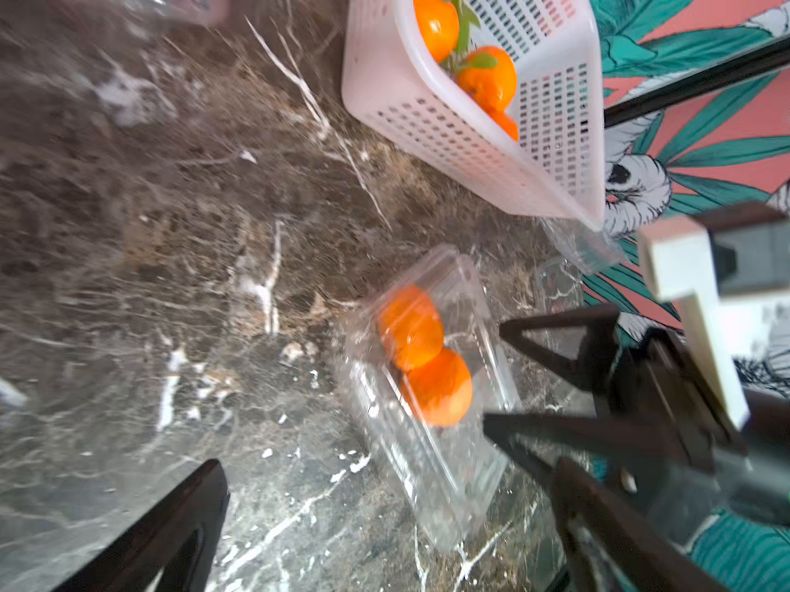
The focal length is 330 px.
To line up with the orange at (438,383), should the gripper slide right or left? Right
Along the camera's axes, how far is it from the white basket at (539,175) to the orange at (438,383) in each of left/right, up/down and forward/back? Left by 8.1 centimeters, down by 15.1 centimeters, back by 0.9 centimeters
